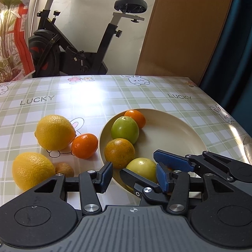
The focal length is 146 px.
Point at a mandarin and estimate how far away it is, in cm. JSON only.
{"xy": [84, 143], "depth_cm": 19.8}
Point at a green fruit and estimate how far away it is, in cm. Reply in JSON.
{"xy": [125, 129], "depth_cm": 21.9}
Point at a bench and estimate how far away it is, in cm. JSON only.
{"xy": [98, 96], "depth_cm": 34.2}
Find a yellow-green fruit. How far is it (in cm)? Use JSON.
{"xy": [142, 169], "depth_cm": 16.7}
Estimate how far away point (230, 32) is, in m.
0.40
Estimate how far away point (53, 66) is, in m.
0.94
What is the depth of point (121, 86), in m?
0.40
